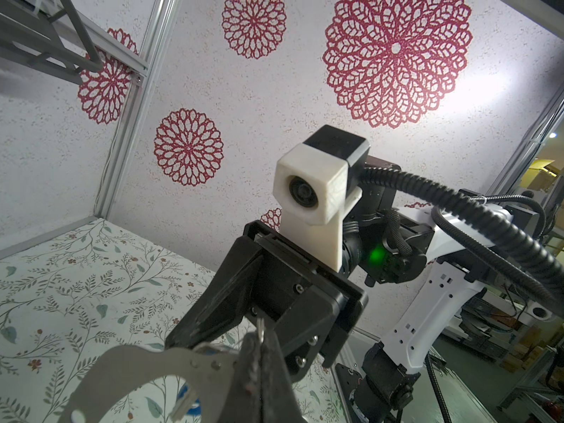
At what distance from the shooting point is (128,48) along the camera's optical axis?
0.540 meters

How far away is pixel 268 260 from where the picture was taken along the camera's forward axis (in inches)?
6.75

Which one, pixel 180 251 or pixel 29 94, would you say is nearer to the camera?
pixel 29 94

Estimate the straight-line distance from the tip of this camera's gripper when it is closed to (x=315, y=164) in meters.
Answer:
0.081

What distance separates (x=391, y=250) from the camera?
0.838 ft

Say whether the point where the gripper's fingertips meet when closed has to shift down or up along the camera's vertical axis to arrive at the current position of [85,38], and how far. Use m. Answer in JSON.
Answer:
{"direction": "up", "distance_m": 0.293}

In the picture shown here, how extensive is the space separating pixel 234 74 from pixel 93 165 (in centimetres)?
44.8

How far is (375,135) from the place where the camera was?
70.4cm

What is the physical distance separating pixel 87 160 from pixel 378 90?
2.600 ft

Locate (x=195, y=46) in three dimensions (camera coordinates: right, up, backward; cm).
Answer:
(-23.7, 41.9, -61.9)

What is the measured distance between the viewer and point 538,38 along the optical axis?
67.2 cm

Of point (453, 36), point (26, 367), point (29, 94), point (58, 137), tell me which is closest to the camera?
point (26, 367)

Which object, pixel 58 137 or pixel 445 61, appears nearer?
pixel 58 137

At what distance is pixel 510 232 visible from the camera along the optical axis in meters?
0.112

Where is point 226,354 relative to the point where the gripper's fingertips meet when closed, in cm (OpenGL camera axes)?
(-1.8, -1.8, -2.4)

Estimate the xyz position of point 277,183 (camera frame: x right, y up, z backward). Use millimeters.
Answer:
(-4, 15, -131)

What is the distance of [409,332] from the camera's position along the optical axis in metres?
0.463

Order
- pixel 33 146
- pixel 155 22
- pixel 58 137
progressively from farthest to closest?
pixel 155 22
pixel 58 137
pixel 33 146

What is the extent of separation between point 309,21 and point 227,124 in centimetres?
32.9

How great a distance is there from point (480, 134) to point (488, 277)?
1.581 ft

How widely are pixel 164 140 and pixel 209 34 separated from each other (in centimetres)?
29.8

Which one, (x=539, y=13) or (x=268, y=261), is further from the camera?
(x=539, y=13)

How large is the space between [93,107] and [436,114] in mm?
886

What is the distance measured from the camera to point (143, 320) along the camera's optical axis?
42.9cm

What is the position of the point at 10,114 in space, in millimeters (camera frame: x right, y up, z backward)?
(-453, 152, -348)

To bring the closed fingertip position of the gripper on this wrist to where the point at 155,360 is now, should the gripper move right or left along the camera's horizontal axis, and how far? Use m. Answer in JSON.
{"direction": "left", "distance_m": 0.051}

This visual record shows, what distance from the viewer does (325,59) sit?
0.648m
